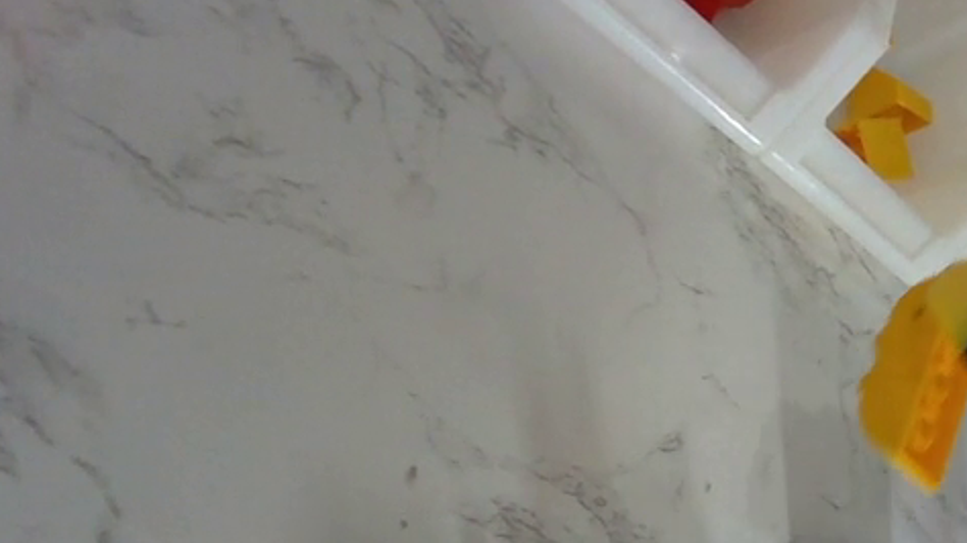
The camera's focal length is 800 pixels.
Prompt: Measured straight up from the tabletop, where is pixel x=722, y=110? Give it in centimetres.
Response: 3.2

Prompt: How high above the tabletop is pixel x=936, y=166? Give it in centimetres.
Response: 3.8

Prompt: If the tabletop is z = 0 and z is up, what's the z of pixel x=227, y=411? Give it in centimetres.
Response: 0.0

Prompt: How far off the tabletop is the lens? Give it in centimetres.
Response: 25.7

